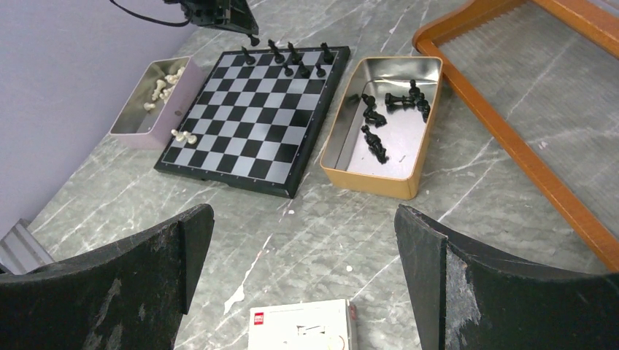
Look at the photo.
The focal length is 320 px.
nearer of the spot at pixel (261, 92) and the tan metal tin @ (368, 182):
The tan metal tin @ (368, 182).
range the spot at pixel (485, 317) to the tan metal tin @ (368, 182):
312 mm.
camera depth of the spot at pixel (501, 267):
72 mm.
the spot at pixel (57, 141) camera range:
640 mm.
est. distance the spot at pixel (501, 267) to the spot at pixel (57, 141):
809 mm.
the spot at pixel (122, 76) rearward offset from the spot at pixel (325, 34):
100 mm.
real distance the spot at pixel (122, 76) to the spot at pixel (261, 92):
374 mm.
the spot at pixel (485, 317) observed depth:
71 mm.
